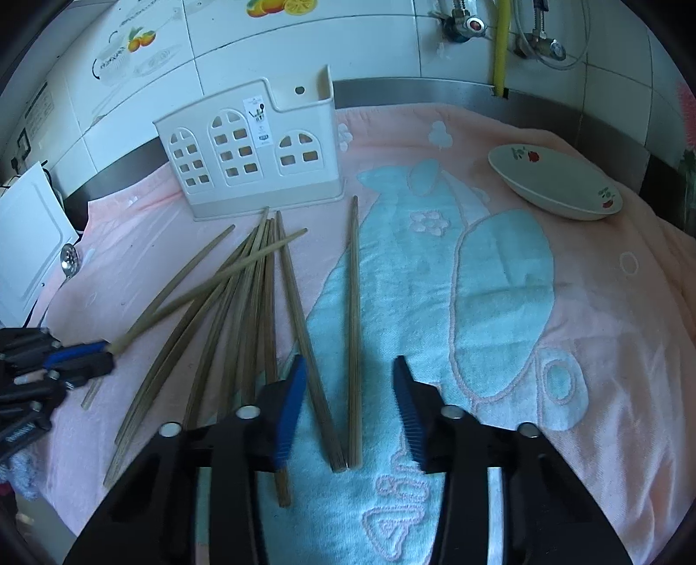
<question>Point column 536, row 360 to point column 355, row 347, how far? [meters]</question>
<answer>Estimated: 0.110 m.</answer>
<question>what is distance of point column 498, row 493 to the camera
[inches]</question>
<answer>It's roughly 3.4 in from the lens.</answer>
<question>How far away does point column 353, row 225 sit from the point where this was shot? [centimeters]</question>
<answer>About 22.8 cm.</answer>
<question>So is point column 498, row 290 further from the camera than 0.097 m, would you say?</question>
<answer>yes</answer>
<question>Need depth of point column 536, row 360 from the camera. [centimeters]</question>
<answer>The camera is 12.6 cm from point column 536, row 360.</answer>
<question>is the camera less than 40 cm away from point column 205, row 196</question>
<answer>yes</answer>
